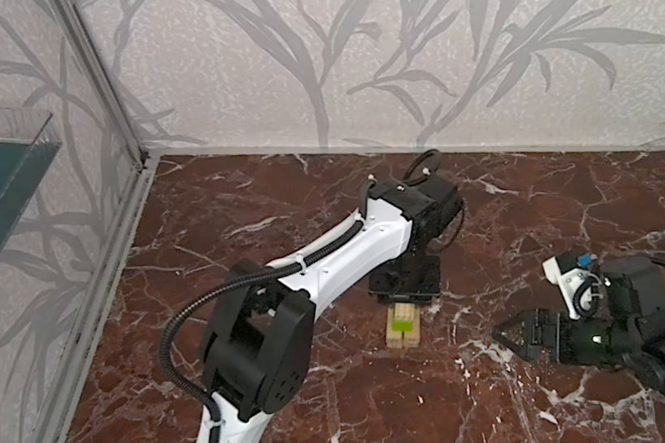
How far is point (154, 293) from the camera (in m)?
1.03
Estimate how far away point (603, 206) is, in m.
1.16
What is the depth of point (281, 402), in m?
0.57
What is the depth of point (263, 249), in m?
1.09
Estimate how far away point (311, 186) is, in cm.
119.0
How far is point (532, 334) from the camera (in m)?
0.74
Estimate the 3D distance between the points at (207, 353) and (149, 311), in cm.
49.3
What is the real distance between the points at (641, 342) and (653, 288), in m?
0.06
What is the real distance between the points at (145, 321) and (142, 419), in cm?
16.7
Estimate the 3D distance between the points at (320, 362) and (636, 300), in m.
0.50
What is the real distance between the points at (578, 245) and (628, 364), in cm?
46.0
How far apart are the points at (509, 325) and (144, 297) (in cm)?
62.6
